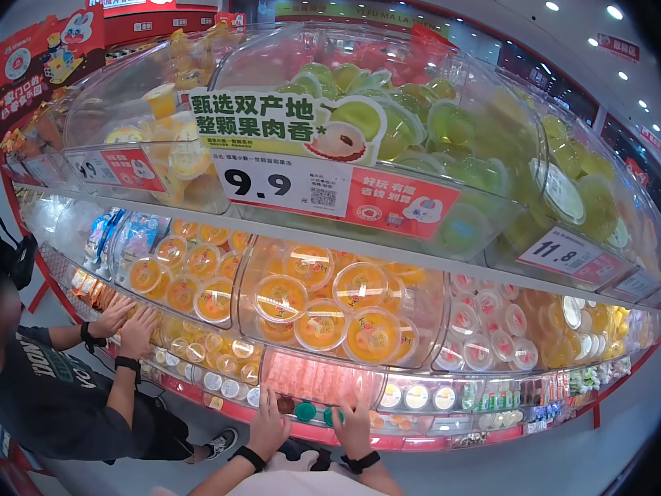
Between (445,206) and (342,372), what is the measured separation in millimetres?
460

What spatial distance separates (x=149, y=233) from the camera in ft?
1.399

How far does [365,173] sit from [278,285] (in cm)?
23.2

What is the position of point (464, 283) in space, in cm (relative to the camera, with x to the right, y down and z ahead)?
(25.1, 6.5, 42.3)

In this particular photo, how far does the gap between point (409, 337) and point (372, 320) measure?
0.216ft

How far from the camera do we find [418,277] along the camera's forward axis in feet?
1.180

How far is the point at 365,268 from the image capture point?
13.69 inches

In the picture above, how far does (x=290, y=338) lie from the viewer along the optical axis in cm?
33.0

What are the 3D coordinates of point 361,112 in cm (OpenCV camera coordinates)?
(1.7, -6.9, 11.5)

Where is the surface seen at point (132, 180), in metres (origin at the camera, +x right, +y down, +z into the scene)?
(-0.202, -0.071, 0.194)

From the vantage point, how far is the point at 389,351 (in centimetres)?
29.0

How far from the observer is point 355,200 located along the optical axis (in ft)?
0.572

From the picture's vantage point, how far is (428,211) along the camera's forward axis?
0.169 metres

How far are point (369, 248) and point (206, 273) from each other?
301 millimetres

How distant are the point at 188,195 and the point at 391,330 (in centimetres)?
28.0

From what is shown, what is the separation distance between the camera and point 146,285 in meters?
0.335

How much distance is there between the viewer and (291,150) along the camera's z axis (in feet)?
0.473

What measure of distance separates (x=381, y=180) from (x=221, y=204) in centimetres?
16.6

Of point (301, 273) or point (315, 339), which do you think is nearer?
point (315, 339)
